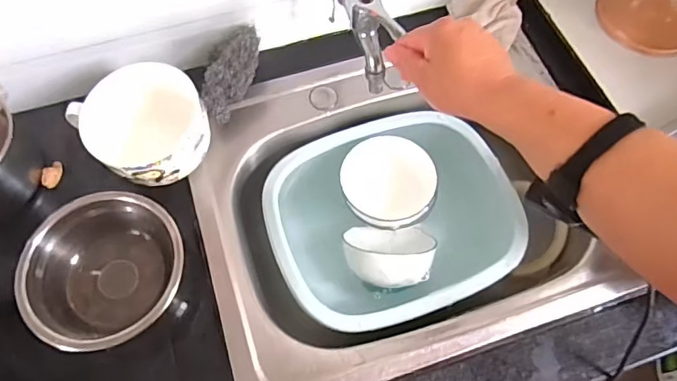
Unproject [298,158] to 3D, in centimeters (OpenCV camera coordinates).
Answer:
(-5.1, -4.2, 64.8)

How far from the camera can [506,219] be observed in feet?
2.187

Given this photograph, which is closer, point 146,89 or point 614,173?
point 614,173

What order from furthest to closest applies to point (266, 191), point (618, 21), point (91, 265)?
point (618, 21), point (266, 191), point (91, 265)

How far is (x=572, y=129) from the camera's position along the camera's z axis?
0.343 meters

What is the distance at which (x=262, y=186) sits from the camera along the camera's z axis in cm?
62.4

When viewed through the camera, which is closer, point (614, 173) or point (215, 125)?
point (614, 173)

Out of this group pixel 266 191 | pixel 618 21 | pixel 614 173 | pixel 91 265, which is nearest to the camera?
pixel 614 173

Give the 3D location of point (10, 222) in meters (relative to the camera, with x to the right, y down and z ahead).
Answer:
(-0.409, 0.040, 0.624)

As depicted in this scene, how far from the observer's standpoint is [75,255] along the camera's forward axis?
0.528m

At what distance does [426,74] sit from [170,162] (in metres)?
0.279

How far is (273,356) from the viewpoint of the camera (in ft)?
1.672

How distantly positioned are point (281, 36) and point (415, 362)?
42.8 cm

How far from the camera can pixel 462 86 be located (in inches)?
15.40

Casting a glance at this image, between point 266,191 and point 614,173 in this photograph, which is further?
point 266,191

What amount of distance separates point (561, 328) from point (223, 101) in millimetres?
452

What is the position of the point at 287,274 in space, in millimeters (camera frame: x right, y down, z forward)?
(-58, 95, 574)

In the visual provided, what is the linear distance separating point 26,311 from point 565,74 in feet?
2.223

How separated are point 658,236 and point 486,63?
6.51 inches

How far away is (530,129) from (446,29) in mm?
111

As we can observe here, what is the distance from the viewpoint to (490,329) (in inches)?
20.72

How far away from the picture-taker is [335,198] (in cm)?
62.6

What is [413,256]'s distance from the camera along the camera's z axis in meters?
0.612
